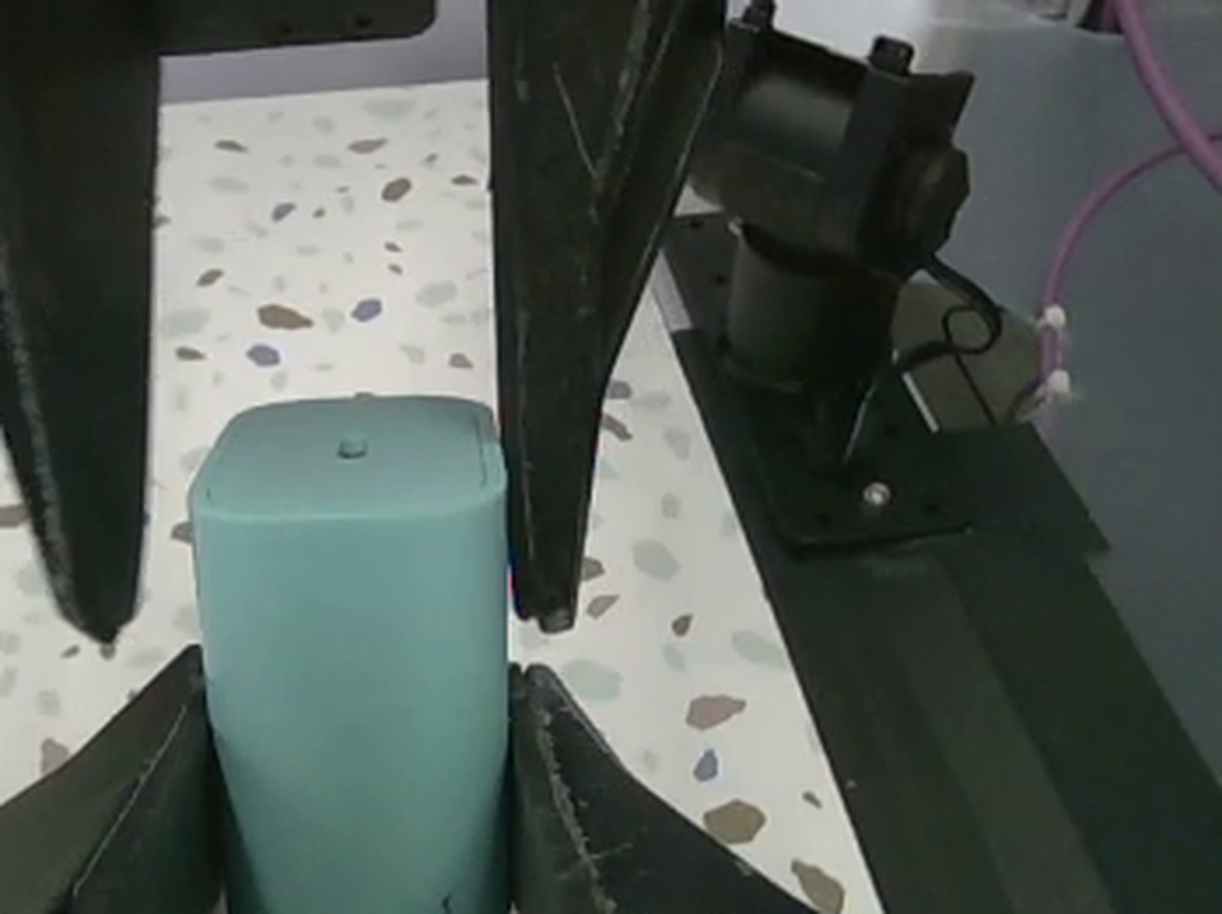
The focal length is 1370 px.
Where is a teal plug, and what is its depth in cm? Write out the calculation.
Pixel: (348, 551)
Endpoints: (209, 685), (506, 671)
Span in the image = √((506 − 209)² + (685 − 671)²) = 297 px
Physical span ≈ 2.6 cm
Depth = focal length × physical span / span in the image = 1370 × 2.6 / 297 = 12.0 cm
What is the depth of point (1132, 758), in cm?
42.0
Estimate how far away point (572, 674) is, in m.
0.453
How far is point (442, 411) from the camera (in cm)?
13.5
